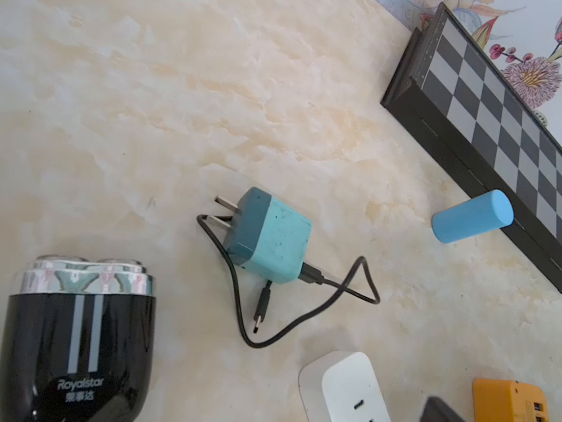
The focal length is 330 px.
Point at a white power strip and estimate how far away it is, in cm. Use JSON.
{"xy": [346, 408], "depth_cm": 18.7}
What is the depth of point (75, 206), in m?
0.173
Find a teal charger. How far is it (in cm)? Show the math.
Pixel: (267, 237)
Edge pixels: (231, 219), (304, 253)
Span in pixels = √((304 - 231)² + (253 - 219)²) = 81 px
Physical span ≈ 4.7 cm
Depth = focal length × physical span / span in pixels = 330 × 4.7 / 81 = 19.1 cm
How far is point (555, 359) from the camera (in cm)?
35.2
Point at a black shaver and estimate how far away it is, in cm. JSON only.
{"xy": [81, 306], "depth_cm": 13.3}
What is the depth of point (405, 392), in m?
0.242
